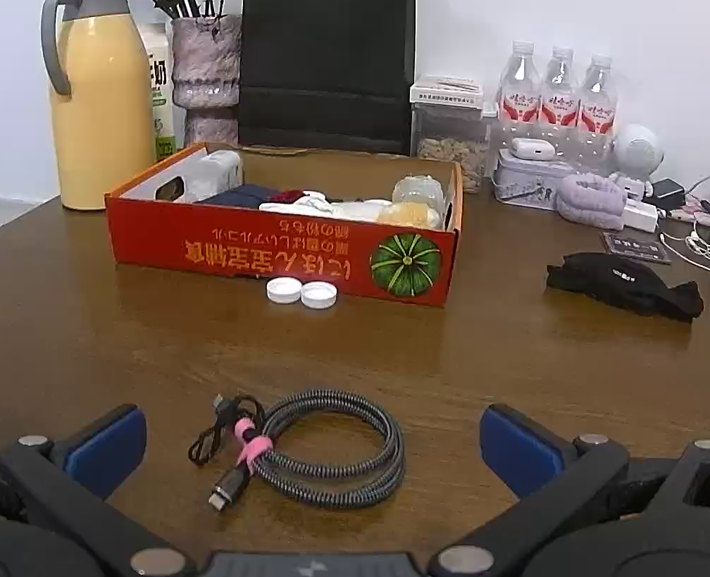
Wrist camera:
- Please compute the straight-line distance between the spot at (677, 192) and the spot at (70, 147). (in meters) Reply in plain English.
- Straight-line distance, the spot at (677, 192) to the spot at (70, 147): 0.865 meters.
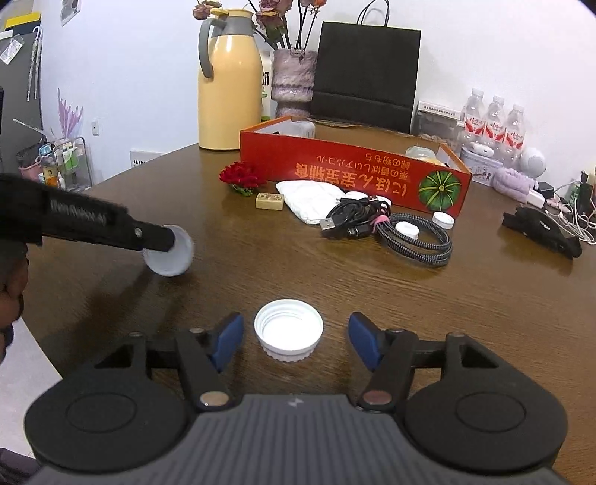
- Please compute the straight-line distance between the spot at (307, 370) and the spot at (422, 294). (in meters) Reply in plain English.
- Straight-line distance, the spot at (307, 370) to the spot at (422, 294): 0.120 meters.
